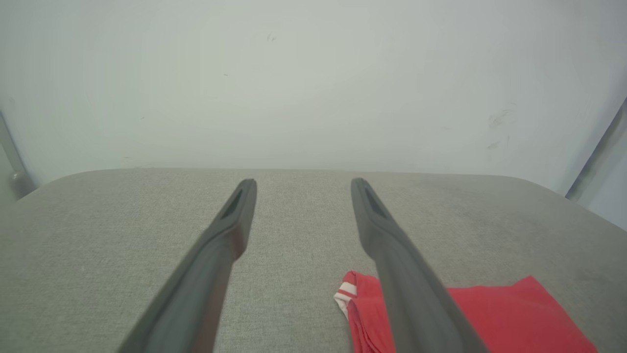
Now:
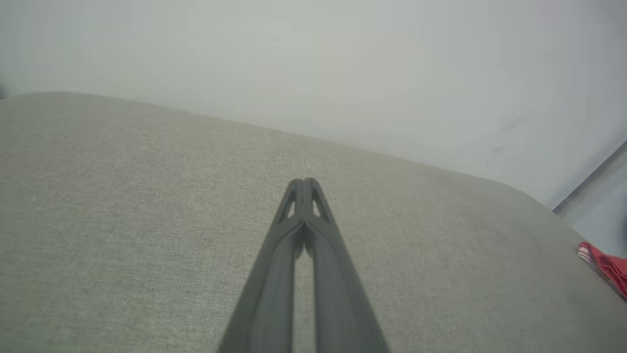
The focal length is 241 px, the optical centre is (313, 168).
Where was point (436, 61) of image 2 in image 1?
[410, 78]
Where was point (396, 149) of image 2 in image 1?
[394, 163]
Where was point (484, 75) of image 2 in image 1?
[459, 80]
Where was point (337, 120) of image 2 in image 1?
[333, 148]
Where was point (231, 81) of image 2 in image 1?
[231, 133]
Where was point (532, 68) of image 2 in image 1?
[504, 65]
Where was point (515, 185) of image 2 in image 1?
[521, 175]
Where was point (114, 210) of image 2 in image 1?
[149, 267]
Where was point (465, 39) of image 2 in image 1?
[432, 54]
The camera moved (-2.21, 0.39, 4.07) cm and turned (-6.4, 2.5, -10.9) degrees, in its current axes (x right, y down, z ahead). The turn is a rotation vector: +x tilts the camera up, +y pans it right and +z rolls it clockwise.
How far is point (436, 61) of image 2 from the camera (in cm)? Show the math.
Match in image 1: (410, 78)
Lens distortion: small
With the camera's turn undone = (410, 78) rotated by (6.4, -2.5, 10.9) degrees = (420, 68)
Parallax in x = 420 - 436 = -16 px
Pixels from centre = 420 - 313 = 107 px
Depth = (focal length * move right - pixels from centre * move ahead) / parallax = (241 * (-2.21) - 107 * 4.07) / (-16) = (-532.61 - 435.49) / (-16) = -968.1 / (-16) = 60.5 cm
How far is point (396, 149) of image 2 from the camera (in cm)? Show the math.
Match in image 1: (394, 163)
Lens distortion: small
With the camera's turn undone = (394, 163) rotated by (6.4, -2.5, 10.9) degrees = (385, 151)
Parallax in x = 385 - 396 = -11 px
Pixels from centre = 385 - 313 = 72 px
Depth = (focal length * move right - pixels from centre * move ahead) / parallax = (241 * (-2.21) - 72 * 4.07) / (-11) = (-532.61 - 293.04) / (-11) = -825.65 / (-11) = 75.1 cm
